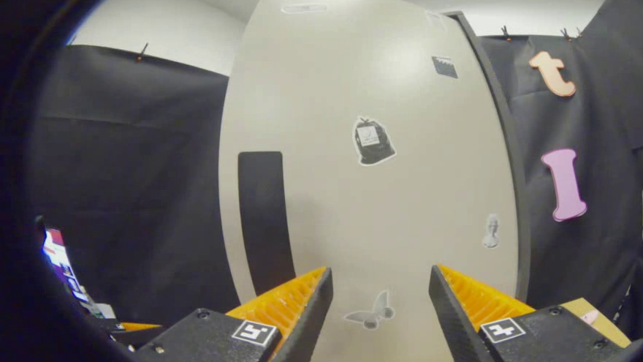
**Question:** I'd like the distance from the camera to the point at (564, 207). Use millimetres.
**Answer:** 520 mm

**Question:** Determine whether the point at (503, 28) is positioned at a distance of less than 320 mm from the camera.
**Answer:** no

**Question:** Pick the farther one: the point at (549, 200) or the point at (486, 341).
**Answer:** the point at (549, 200)

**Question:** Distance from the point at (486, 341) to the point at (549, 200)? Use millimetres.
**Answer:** 945 mm

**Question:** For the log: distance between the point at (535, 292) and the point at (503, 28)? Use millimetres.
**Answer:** 1549 mm

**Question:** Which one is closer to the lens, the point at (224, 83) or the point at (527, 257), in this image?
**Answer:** the point at (527, 257)

